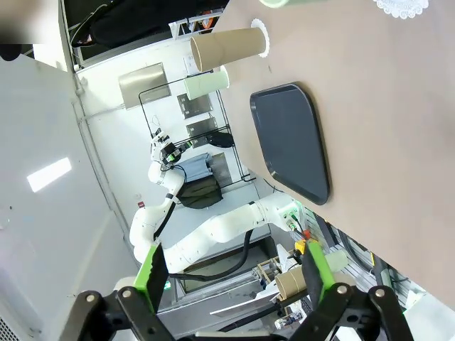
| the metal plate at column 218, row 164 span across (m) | 0.303 |
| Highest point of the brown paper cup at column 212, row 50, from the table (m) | 0.156 |
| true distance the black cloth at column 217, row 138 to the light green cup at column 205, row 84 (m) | 3.343 |
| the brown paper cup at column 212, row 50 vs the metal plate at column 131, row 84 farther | metal plate |
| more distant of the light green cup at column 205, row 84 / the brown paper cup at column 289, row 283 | light green cup |
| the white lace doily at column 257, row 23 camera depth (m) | 0.527 |
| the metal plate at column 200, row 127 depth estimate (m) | 4.271 |
